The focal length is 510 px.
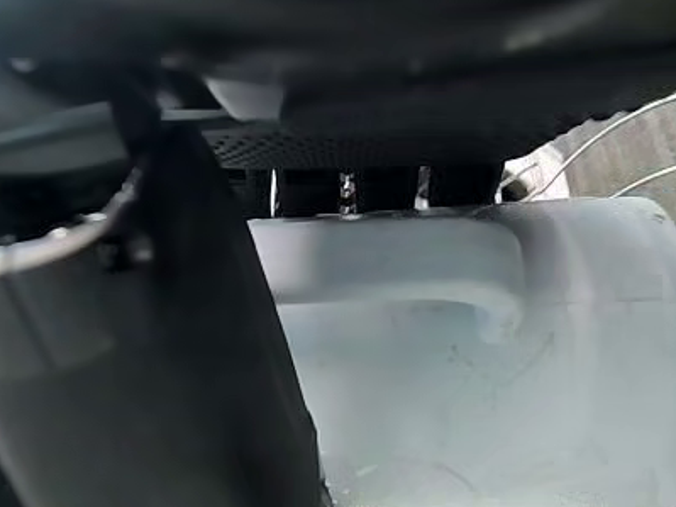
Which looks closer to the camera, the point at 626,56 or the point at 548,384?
the point at 626,56

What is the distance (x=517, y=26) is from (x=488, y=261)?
0.139 ft

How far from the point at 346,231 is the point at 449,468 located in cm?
4.7

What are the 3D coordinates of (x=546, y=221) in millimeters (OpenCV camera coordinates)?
(39, -6, 95)

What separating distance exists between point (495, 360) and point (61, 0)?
7.6 centimetres

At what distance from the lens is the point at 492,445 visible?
3.48 inches

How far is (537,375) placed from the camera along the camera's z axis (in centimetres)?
8.6

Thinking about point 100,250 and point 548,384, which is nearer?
point 100,250

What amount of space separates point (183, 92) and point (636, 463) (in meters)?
0.09

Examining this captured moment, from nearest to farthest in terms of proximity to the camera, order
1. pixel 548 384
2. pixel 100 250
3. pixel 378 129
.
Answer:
pixel 100 250, pixel 378 129, pixel 548 384

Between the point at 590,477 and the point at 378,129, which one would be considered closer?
the point at 378,129

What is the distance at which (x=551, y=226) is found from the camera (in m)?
0.10

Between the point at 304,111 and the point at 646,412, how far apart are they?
7.6cm

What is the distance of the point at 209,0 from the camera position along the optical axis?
0.147ft

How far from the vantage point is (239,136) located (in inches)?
2.90

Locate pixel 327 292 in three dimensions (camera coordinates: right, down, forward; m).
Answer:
(-0.002, 0.007, 0.085)

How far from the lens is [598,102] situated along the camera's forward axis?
0.192ft

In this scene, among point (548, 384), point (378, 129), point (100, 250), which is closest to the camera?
point (100, 250)

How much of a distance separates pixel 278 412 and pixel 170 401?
0.56 inches

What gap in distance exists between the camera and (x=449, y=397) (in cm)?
8.8

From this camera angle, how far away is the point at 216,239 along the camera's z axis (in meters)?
0.06

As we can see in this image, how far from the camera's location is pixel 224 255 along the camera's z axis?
0.181ft

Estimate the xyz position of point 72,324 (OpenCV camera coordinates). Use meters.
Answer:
(-0.024, 0.006, 0.046)
